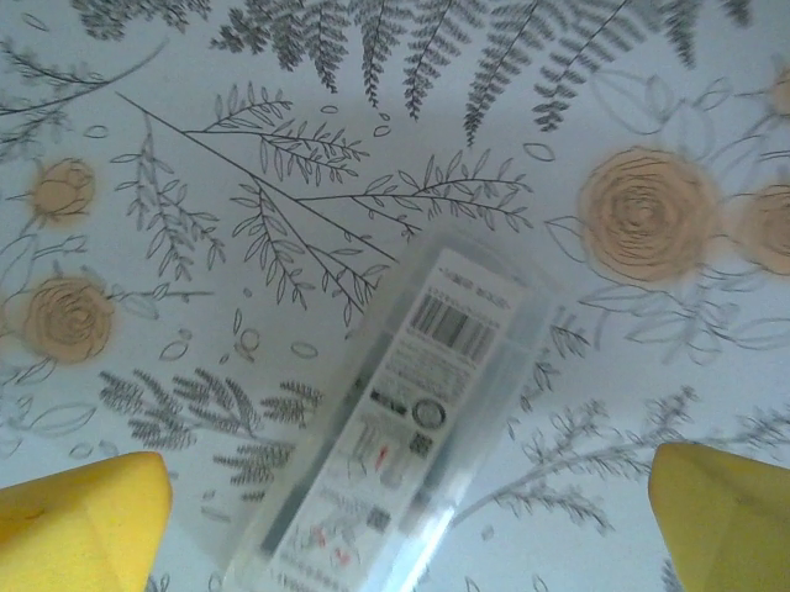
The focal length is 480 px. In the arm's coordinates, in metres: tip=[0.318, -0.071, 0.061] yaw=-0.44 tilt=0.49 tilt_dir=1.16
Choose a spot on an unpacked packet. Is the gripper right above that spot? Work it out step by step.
Unpacked packet: pixel (395, 458)
Going straight down, the gripper lands at: (409, 436)
Gap right in the picture: about -0.003 m
Gap up in the picture: about -0.005 m
Picture right, in the arm's axes = (cos(yaw), sin(yaw)) = (cos(-0.44), sin(-0.44)) = (0.905, -0.426)
Picture up, in the arm's axes = (-sin(yaw), cos(yaw)) = (0.426, 0.905)
Move = gap right * picture right + gap up * picture up = -0.003 * (0.905, -0.426) + (-0.005) * (0.426, 0.905) = (-0.005, -0.003) m
Target = tip + move = (0.318, -0.071) + (-0.005, -0.003) = (0.313, -0.074) m
Length of the move = sqrt((-0.005)^2 + (-0.003)^2) = 0.006 m
Lined up (within 0.02 m)? 0.006 < 0.02, so yes
